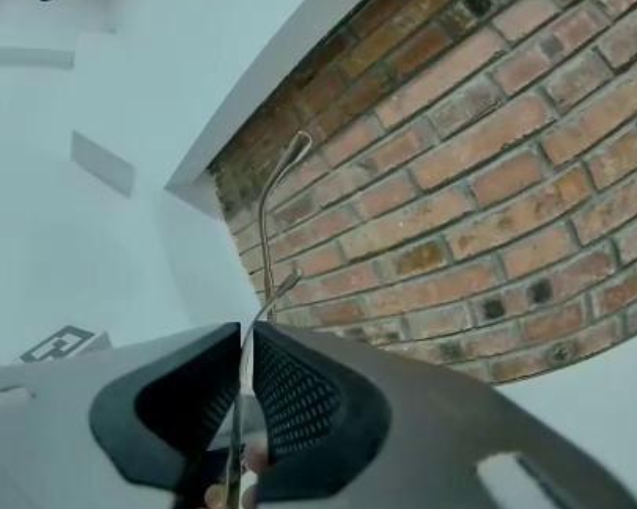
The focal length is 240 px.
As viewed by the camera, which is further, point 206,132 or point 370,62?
point 206,132

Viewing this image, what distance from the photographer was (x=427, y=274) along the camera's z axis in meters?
0.41

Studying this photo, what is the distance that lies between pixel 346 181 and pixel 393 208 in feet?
0.32

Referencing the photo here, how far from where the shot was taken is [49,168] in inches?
13.51

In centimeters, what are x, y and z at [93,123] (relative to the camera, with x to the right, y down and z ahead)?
(-66.5, -38.6, 43.4)

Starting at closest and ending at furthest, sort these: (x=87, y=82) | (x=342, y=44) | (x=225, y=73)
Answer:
(x=225, y=73) < (x=342, y=44) < (x=87, y=82)

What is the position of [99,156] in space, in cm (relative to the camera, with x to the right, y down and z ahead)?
(-59.8, -26.0, 43.8)

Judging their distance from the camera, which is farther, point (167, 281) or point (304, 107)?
point (167, 281)

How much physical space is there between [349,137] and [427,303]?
32.0cm

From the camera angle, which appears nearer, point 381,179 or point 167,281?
point 381,179

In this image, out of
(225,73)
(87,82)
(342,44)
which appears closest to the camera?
(225,73)

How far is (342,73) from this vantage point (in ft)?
1.22

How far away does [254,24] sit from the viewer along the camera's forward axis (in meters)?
0.26

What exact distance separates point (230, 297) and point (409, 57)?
66.7 cm

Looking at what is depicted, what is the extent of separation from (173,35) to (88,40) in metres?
0.63

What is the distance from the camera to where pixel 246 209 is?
1.969ft

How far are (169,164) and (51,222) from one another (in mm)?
351

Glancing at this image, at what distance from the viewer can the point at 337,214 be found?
463 millimetres

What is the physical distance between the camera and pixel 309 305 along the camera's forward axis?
559 millimetres

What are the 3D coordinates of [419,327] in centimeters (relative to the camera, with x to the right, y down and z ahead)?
(18.2, 13.2, 43.3)

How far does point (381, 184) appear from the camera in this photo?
40.6 centimetres

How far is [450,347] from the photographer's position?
41.1cm

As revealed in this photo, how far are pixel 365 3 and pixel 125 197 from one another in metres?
0.72
